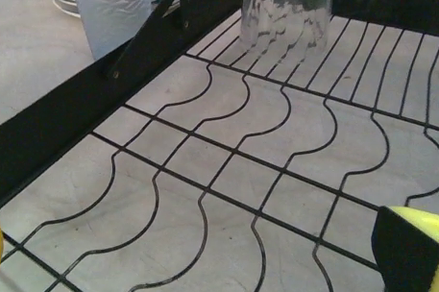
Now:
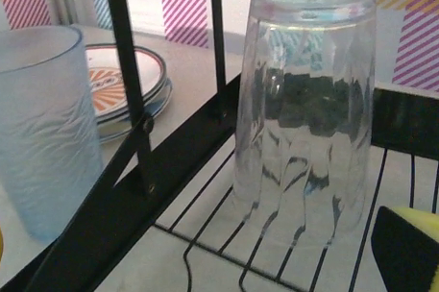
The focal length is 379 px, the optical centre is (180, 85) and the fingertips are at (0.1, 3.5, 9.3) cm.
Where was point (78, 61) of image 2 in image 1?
out of view
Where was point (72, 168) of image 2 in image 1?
[135, 14]
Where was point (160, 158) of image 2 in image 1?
[193, 7]
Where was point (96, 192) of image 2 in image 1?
[152, 18]
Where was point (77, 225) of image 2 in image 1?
[140, 36]
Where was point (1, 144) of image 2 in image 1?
out of view
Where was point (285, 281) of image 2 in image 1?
[270, 78]
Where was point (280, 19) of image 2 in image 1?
out of view
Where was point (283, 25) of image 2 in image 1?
out of view
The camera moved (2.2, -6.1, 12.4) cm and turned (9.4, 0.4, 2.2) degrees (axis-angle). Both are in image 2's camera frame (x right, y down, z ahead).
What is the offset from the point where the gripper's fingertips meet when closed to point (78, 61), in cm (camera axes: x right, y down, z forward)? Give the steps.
In image 1: out of view, so can't triangulate
Depth by eye ≈ 22.7 cm
Right of the camera = (x - centre x) * depth / focal length = (78 - 180) * 22.7 / 379 = -6.1 cm
Down from the camera = (y - centre y) * depth / focal length = (61 - 85) * 22.7 / 379 = -1.4 cm
From the fingertips = (right, down, depth) - fingertips = (-6.1, -1.4, 22.7) - (0.1, 3.5, 9.3) = (-6.2, -4.9, 13.4) cm
Between the fingers? no
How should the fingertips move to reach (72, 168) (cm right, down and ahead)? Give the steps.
In image 1: (135, 14)
Lens distortion: small
Corrected for the turn = (135, 14) rotated by (-9.4, -0.4, -2.2) degrees = (132, 79)
Parallax in y = 79 - 168 = -89 px
Pixels from centre = 79 - 85 = -6 px
Depth = (focal length * move down - pixels from centre * move ahead) / parallax = (379 * (-6.1) - (-6) * 12.4) / (-89) = (-2311.9 - (-74.4)) / (-89) = -2237.5 / (-89) = 25.1 cm
Right of the camera = (x - centre x) * depth / focal length = (72 - 180) * 25.1 / 379 = -7.2 cm
Down from the camera = (y - centre y) * depth / focal length = (168 - 85) * 25.1 / 379 = 5.5 cm
From the fingertips = (right, down, depth) - fingertips = (-7.2, 5.5, 25.1) - (0.1, 3.5, 9.3) = (-7.3, 2.0, 15.8) cm
Between the fingers? no
